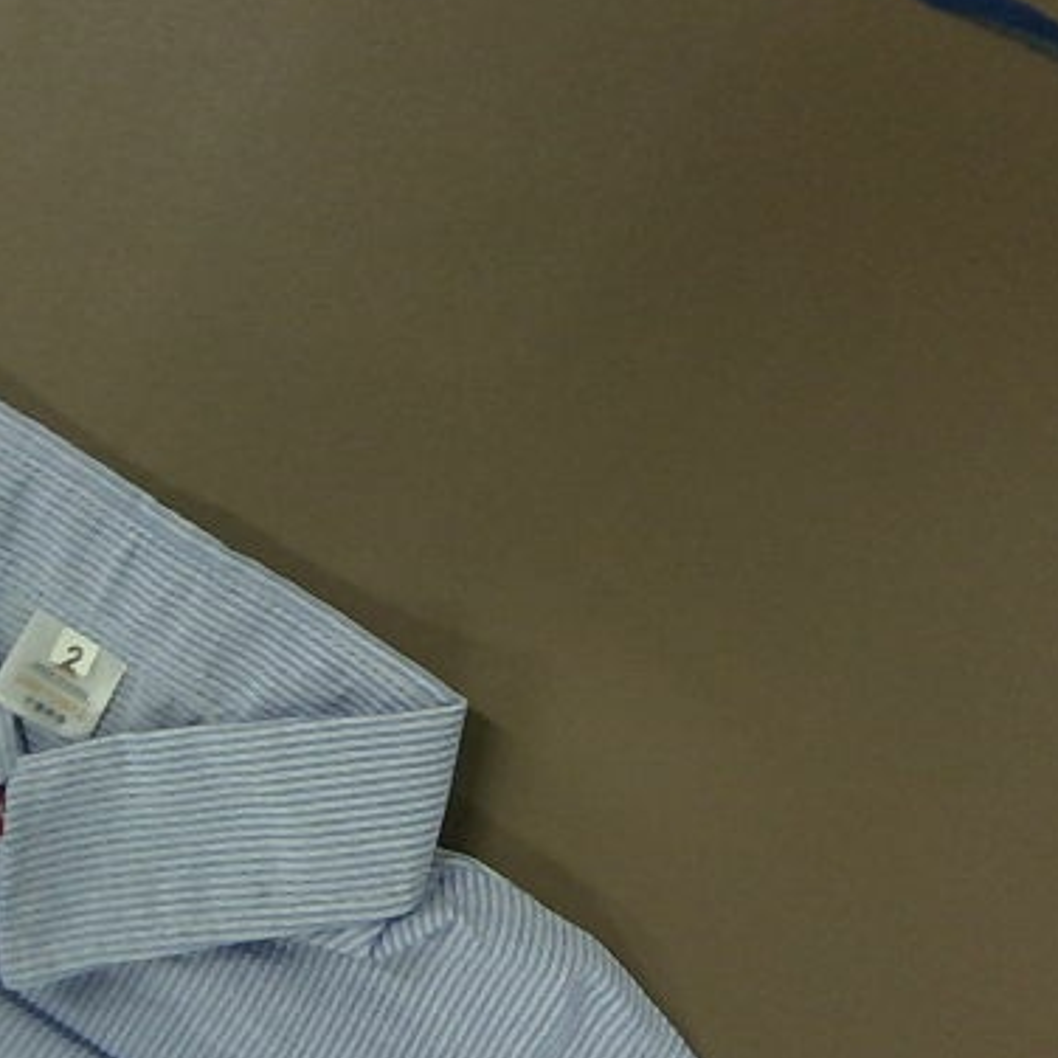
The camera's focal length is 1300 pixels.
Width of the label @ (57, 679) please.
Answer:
26 mm
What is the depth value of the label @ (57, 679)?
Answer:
304 mm
